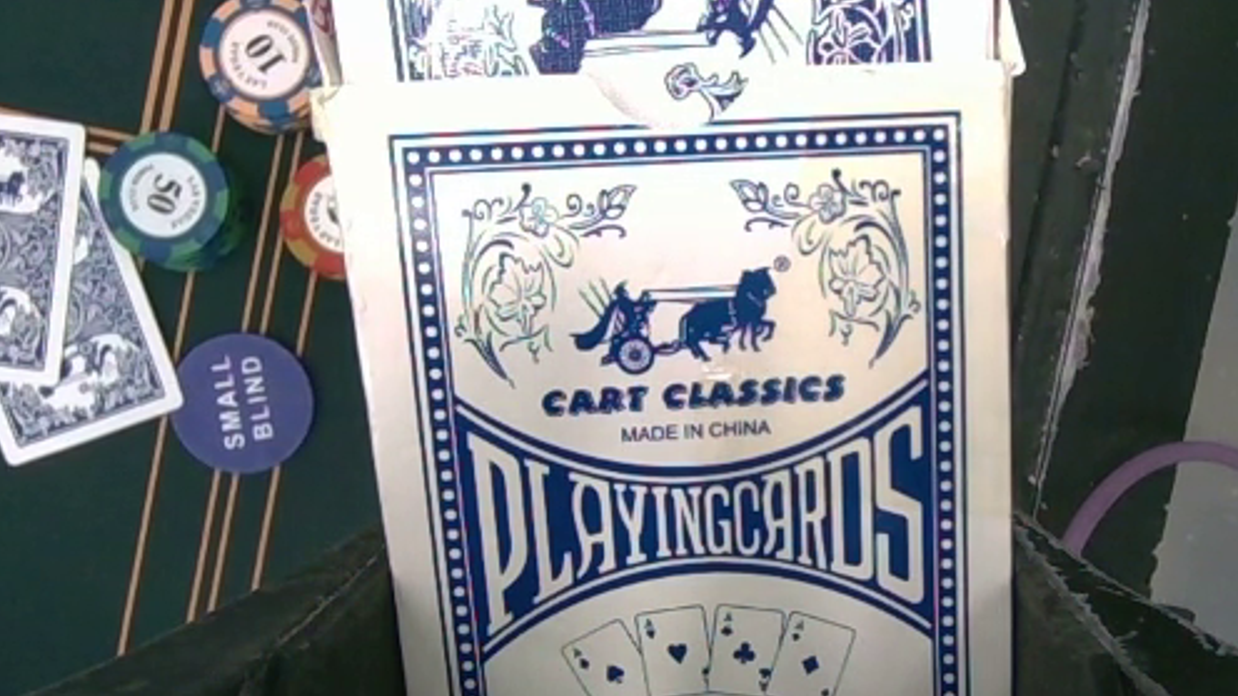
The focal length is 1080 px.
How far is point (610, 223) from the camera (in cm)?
9.8
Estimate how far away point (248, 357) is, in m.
0.356
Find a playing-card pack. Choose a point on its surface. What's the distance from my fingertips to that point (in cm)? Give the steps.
Where the fingertips would meet: at (717, 507), depth ~ 14.8 cm
Playing-card pack: at (682, 315), depth ~ 9.9 cm
Forward = object depth - fingertip depth = 9.9 - 14.8 = -4.9 cm
Right of the fingertips ~ -0.1 cm
Down from the fingertips ~ -2.6 cm
Straight-line distance = sqrt(forward**2 + right**2 + down**2) = sqrt((-4.9)**2 + (-0.1)**2 + (-2.6)**2) = 5.5 cm
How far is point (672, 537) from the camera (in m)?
0.101
